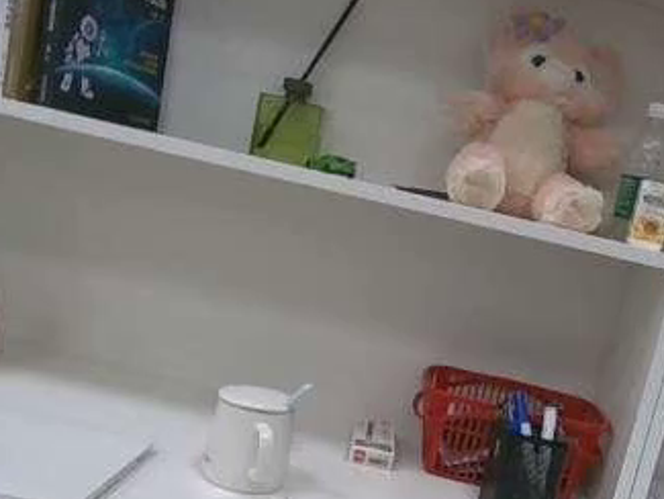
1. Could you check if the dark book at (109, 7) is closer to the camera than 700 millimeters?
Nope
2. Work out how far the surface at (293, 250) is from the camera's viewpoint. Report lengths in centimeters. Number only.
118
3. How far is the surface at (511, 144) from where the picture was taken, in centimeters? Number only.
101
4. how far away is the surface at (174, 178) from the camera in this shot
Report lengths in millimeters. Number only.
1204
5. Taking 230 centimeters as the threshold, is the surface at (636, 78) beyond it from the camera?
Nope
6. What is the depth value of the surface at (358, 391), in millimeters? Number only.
1179
